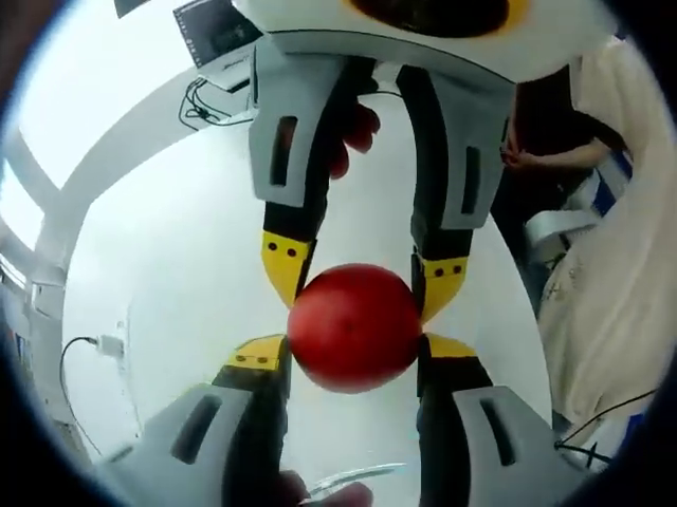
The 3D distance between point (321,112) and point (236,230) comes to 240 mm.
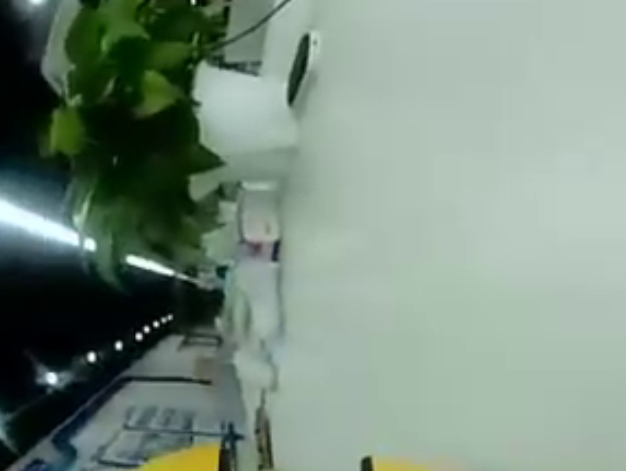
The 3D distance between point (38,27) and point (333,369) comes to 4257 mm.
